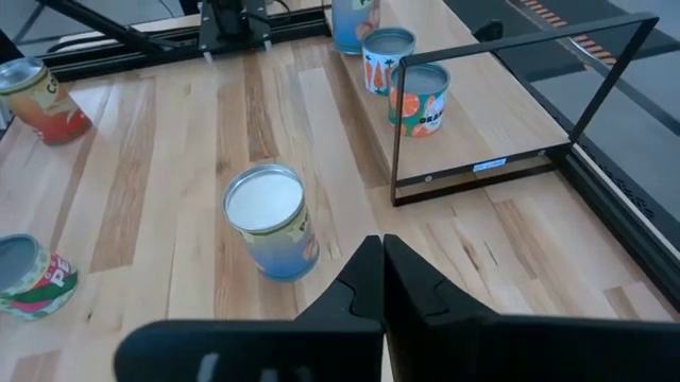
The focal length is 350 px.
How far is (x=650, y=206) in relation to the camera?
0.677 m

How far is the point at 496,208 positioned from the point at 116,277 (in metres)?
0.410

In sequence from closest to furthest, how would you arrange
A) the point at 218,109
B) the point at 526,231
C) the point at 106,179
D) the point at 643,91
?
the point at 526,231 → the point at 106,179 → the point at 218,109 → the point at 643,91

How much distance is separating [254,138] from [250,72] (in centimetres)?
16.7

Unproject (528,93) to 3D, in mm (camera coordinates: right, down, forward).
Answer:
(227, -123, 423)

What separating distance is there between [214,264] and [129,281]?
0.088 m

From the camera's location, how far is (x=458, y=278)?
33.0 centimetres

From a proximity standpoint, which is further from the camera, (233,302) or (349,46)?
(349,46)

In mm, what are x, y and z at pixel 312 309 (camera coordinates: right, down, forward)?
(-6, 21, 61)

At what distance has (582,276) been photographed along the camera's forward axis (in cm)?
32.2

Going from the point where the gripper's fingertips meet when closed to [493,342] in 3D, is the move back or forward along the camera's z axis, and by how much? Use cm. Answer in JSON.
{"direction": "back", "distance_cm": 7.1}

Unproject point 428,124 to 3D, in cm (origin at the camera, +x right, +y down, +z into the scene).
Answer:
(9.2, -7.5, 37.7)

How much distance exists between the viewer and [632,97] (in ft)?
5.855

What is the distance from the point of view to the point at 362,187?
40.8 cm

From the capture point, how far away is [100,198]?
424 mm

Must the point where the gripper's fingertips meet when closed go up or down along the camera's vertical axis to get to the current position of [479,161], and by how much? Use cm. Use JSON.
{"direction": "up", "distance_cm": 5.2}

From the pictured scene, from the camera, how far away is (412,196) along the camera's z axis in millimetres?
382

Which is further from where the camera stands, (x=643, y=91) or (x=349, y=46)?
(x=643, y=91)

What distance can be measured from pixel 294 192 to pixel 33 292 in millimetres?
260

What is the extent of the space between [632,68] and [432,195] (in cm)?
231.0

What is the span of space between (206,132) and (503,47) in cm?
39.3

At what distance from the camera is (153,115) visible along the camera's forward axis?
1.713 feet

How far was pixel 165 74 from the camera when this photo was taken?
0.591m

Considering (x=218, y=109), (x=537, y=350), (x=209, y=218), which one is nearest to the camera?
(x=537, y=350)

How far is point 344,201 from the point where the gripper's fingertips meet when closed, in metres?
0.287

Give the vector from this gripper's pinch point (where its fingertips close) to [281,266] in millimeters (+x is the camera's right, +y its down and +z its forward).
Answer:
(-69, 49, 207)

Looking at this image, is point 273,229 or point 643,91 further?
point 643,91
